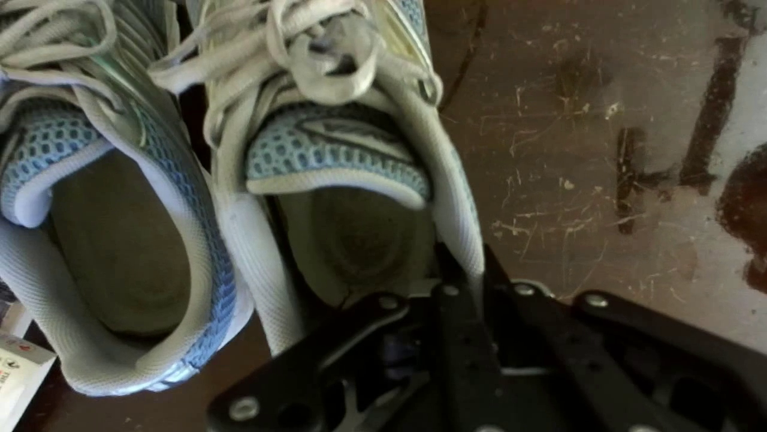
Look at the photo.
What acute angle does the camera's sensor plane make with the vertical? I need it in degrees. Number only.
79
